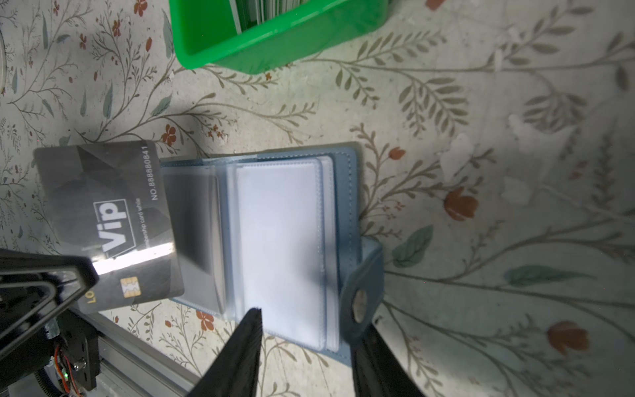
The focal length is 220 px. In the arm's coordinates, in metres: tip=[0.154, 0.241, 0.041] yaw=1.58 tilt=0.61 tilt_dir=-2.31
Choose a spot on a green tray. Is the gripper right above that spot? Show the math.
Green tray: pixel (270, 36)
Going straight down, the gripper lands at: (324, 295)
Offset right in the picture ≈ -0.007 m
Offset up in the picture ≈ 0.104 m
Picture right, in the arm's axes = (cos(yaw), sin(yaw)) = (cos(1.58), sin(1.58)) = (-0.009, 1.000)
Picture up, in the arm's axes = (-sin(yaw), cos(yaw)) = (-1.000, -0.009)
Move = offset right × picture right + offset up × picture up = -0.007 × (-0.009, 1.000) + 0.104 × (-1.000, -0.009) = (-0.104, -0.008) m
New position = tip + move = (0.154, 0.241) + (-0.104, -0.008) = (0.050, 0.233) m
Length of the move = √((-0.104)² + (-0.008)²) = 0.104 m
Lined up (within 0.02 m)? 0.104 ≥ 0.02, so no
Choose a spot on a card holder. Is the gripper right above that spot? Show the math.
Card holder: pixel (263, 211)
Going straight down, the gripper lands at: (324, 295)
Offset right in the picture ≈ -0.035 m
Offset up in the picture ≈ 0.039 m
Picture right, in the arm's axes = (cos(yaw), sin(yaw)) = (cos(1.58), sin(1.58)) = (-0.009, 1.000)
Picture up, in the arm's axes = (-sin(yaw), cos(yaw)) = (-1.000, -0.009)
Move = offset right × picture right + offset up × picture up = -0.035 × (-0.009, 1.000) + 0.039 × (-1.000, -0.009) = (-0.039, -0.035) m
New position = tip + move = (0.154, 0.241) + (-0.039, -0.035) = (0.115, 0.206) m
Length of the move = √((-0.039)² + (-0.035)²) = 0.052 m
Lined up (within 0.02 m)? 0.052 ≥ 0.02, so no
